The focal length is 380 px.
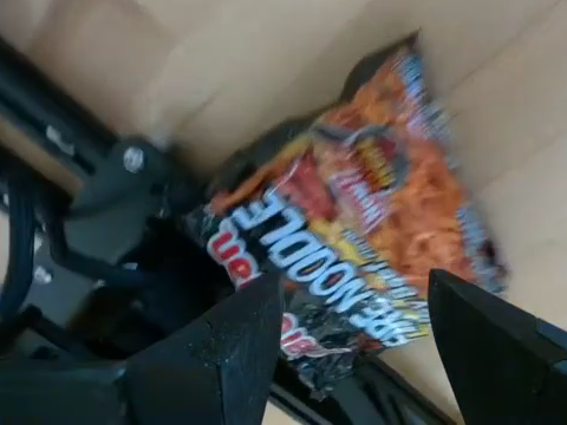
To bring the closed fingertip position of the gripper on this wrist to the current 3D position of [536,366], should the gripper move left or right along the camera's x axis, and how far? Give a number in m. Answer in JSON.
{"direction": "right", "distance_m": 0.020}

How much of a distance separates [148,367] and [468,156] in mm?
163

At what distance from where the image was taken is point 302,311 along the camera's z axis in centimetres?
15.5

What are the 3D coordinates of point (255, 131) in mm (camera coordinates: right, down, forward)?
(-12, -37, 177)

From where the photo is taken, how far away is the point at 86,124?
179mm

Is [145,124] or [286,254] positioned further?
[145,124]

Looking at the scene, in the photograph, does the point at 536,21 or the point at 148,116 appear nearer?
the point at 536,21

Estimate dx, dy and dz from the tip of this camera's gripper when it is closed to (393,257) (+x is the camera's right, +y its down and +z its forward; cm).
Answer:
(2.2, -0.3, 3.6)

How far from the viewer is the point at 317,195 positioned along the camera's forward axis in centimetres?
13.6

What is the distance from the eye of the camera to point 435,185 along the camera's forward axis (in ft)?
0.450

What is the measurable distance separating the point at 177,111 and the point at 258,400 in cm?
13.7

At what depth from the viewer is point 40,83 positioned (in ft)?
0.579

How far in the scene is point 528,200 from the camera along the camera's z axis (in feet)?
0.558

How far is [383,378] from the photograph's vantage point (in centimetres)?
22.7

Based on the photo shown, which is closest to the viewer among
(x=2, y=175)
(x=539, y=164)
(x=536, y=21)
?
(x=536, y=21)

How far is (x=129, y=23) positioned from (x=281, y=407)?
225 millimetres

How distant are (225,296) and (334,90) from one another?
0.355ft

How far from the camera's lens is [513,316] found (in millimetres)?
71

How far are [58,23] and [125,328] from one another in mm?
129

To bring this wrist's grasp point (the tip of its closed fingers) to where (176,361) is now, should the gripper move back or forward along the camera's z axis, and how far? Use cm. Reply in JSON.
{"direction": "back", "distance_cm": 5.0}

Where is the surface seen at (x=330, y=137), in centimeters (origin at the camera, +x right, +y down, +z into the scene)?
(1.7, -2.6, 13.3)

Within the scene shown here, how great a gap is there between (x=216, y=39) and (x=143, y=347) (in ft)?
0.415

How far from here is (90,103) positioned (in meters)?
0.183

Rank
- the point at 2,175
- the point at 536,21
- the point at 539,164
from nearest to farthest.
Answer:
the point at 536,21 → the point at 539,164 → the point at 2,175

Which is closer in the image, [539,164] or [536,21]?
[536,21]

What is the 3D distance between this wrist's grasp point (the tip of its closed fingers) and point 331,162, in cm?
4.5

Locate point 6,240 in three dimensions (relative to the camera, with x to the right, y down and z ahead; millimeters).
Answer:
(-142, 14, 209)
